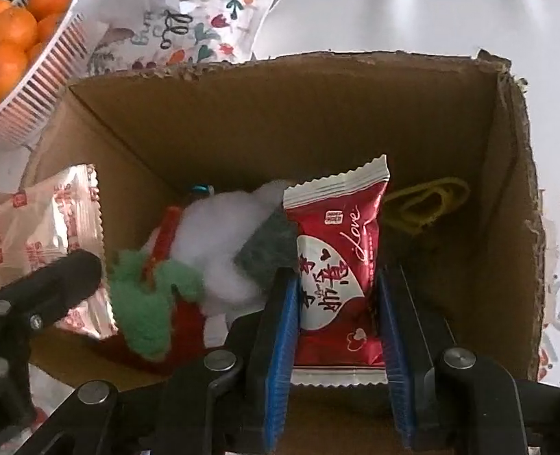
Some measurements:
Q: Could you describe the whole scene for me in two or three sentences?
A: A black gripper holds a shiny red packet over an open cardboard box with a plush toy and a loop of yellow cord inside. Another wrapped packet is at the left edge, and a white basket of orange fruit sits in the top left corner. The box rests on a pale surface, with a printed cloth or sheet behind it.
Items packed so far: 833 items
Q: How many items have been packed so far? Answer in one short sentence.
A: So far, 833 items have been packed.
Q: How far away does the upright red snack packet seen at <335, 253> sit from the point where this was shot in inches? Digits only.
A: 4.5
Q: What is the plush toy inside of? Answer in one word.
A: Box
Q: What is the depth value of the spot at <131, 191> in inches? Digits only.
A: 11.2
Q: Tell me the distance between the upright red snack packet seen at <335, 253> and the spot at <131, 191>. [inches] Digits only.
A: 8.3
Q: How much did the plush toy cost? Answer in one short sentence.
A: I can't tell the toy's price from the photo.
